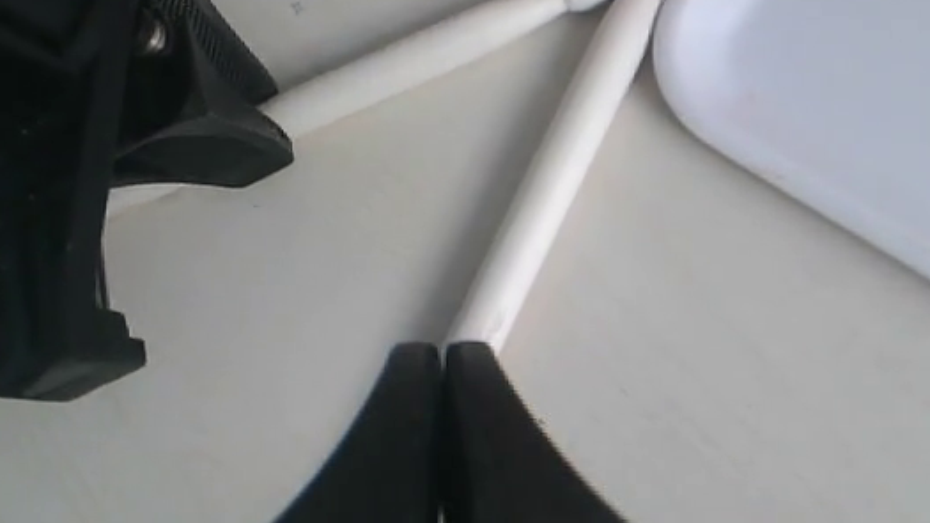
Prompt: The white tray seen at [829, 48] — how far ahead of the fingertips along the approach axis?
A. 0.060 m
B. 0.122 m
Response: B. 0.122 m

Prompt: How far is the slim pale wooden drumstick seen at [617, 50] beyond where the jaws currently end, along the gripper axis?
A. 0.279 m
B. 0.132 m
C. 0.588 m
D. 1.238 m
Response: B. 0.132 m

Prompt: In the wrist view, how should the gripper be shifted to sit in line with the white tray?
A. 0.102 m left / 0.021 m down
B. 0.102 m right / 0.021 m down
C. 0.102 m left / 0.021 m up
D. 0.102 m right / 0.021 m up
Response: D. 0.102 m right / 0.021 m up

Prompt: By how much, and which way, is the slim pale wooden drumstick seen at [617, 50] off to the side of the gripper?
A. 0.050 m right
B. 0.050 m left
Response: A. 0.050 m right

